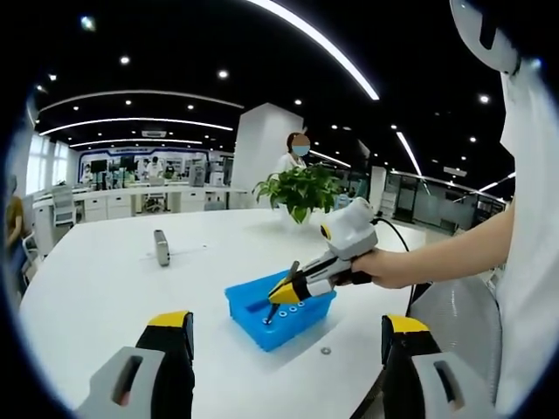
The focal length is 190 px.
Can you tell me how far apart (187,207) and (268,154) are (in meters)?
1.637

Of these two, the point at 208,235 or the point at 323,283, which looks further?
the point at 208,235

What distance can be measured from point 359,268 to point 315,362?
0.154 metres

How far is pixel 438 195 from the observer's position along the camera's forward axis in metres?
3.860

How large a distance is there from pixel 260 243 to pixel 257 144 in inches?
110.88

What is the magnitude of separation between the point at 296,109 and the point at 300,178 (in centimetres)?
323.8

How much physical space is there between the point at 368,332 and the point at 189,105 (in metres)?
4.674

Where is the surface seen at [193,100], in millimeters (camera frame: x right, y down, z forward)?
(-2074, -2690, 2865)

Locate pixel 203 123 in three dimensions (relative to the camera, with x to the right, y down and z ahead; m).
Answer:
(-2.278, -2.687, 3.882)

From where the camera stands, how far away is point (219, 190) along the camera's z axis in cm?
270.1

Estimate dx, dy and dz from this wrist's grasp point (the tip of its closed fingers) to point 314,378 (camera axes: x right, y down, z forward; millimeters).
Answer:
(28, 145, 67)

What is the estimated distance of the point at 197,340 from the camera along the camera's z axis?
0.711 feet

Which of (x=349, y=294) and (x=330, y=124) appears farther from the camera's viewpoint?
(x=330, y=124)

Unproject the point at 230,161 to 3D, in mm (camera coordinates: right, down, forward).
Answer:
(-1768, -1894, 4991)

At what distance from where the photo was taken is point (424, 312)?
301mm

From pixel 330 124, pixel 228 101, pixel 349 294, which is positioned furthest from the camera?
pixel 330 124

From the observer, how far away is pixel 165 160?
456.3 centimetres

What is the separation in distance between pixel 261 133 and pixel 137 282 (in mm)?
3137

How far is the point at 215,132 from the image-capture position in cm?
467.4

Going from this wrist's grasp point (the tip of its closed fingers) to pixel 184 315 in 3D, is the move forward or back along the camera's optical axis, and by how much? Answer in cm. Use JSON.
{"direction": "back", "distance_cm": 3.1}

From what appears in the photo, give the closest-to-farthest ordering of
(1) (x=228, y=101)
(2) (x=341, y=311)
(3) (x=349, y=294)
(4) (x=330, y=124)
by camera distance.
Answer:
(2) (x=341, y=311) → (3) (x=349, y=294) → (1) (x=228, y=101) → (4) (x=330, y=124)

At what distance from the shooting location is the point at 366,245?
0.236 meters

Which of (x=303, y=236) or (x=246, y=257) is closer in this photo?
(x=246, y=257)

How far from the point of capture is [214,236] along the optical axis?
67.0 cm

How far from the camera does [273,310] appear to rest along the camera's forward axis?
27.3 cm

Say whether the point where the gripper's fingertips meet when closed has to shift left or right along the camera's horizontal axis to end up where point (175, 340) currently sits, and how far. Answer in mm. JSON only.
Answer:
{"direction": "left", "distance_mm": 58}

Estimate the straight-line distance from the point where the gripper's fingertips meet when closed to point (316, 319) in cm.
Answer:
22.0
